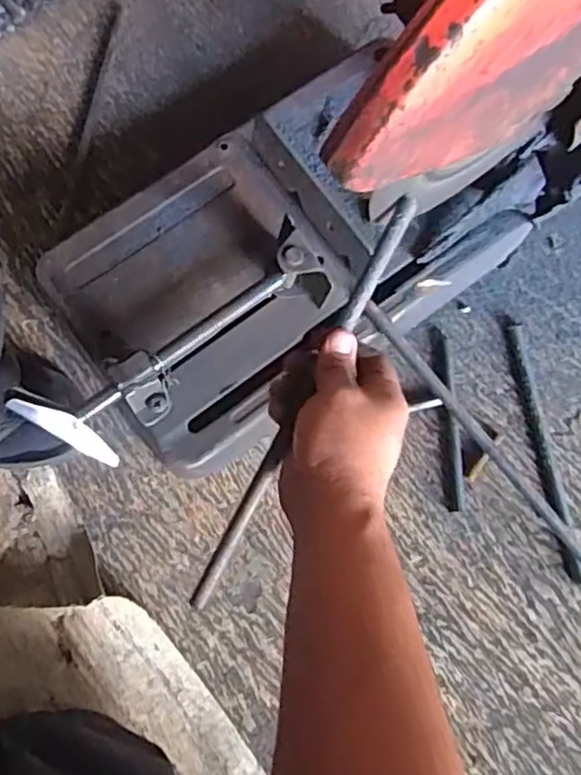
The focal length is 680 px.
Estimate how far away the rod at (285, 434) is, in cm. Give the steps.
Endpoints: (410, 197), (195, 607)
Physical size ≈ 29.8 cm
Apparent size = √((410 − 195)² + (607 − 197)²) = 463 px
Depth = focal length × physical size / apparent size = 680 × 29.8 / 463 = 43.8 cm
